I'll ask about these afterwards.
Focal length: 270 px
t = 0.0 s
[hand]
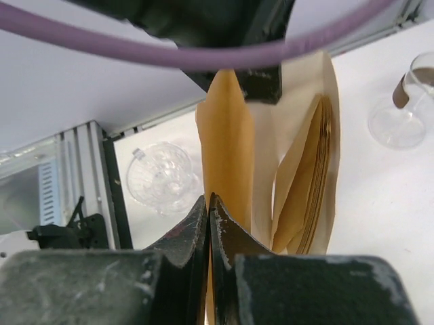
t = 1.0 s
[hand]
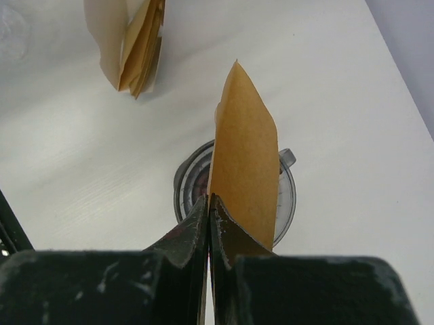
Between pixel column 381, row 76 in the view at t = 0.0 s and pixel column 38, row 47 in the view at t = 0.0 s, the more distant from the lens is pixel column 381, row 76 in the view at t = 0.0 s.
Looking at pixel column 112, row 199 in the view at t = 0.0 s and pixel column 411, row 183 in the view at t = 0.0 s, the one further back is pixel column 112, row 199 in the view at t = 0.0 s.
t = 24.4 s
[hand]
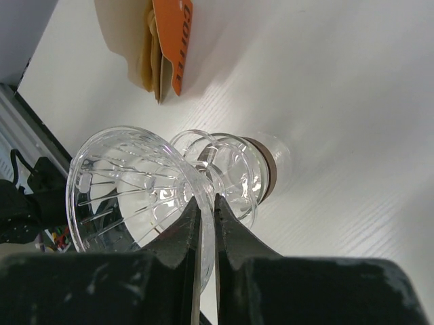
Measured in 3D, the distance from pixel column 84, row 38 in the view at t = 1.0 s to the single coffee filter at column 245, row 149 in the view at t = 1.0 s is 37.4 cm.
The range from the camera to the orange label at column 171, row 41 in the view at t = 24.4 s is 29.6 cm.
